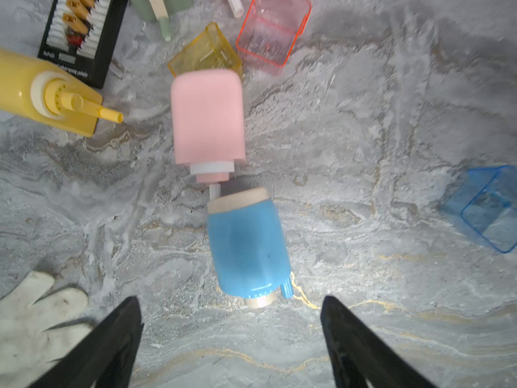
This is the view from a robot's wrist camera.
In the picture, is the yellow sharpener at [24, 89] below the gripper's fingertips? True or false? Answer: False.
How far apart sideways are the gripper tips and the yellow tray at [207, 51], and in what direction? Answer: That's 1.0 inches to the left.
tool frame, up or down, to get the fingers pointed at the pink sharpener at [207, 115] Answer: In the gripper's own frame, pointing straight at the pink sharpener at [207, 115] requires the gripper to move up.
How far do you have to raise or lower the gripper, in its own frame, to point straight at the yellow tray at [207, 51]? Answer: In the gripper's frame, the vertical correction needed to align with the yellow tray at [207, 51] is 4.0 inches up.
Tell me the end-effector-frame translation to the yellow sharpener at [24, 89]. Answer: It's 6.1 inches to the left, 2.9 inches up and 4.5 inches forward in the gripper's frame.
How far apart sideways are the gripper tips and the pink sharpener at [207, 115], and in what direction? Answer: That's 0.7 inches to the left.
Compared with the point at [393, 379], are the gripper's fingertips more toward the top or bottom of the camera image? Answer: The gripper's fingertips are closer to the top edge than the point at [393, 379].
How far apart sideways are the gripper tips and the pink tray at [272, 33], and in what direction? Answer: That's 1.7 inches to the right.
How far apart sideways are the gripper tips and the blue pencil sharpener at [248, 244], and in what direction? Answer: That's 0.4 inches to the right.
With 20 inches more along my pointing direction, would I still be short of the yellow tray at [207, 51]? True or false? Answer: false
